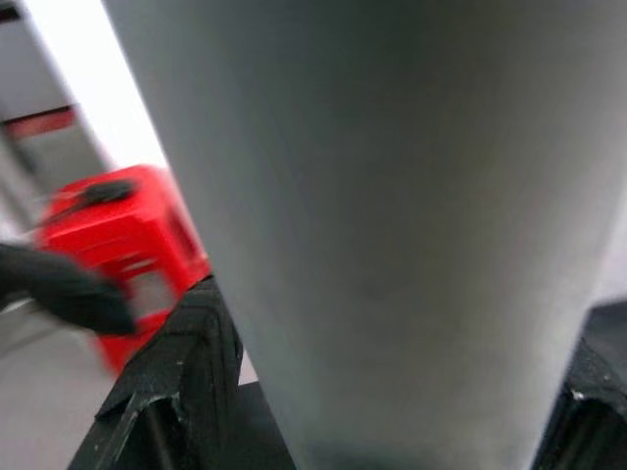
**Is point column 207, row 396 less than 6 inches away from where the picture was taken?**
yes

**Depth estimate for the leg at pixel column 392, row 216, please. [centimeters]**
I'd estimate 3.9 centimeters.

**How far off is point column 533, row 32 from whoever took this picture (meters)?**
The depth is 0.033 meters.

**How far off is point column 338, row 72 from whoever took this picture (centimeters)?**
Maybe 3.4 centimeters.

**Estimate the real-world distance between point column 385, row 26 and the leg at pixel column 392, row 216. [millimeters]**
Approximately 17 millimeters.

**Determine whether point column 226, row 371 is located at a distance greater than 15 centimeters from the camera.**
no

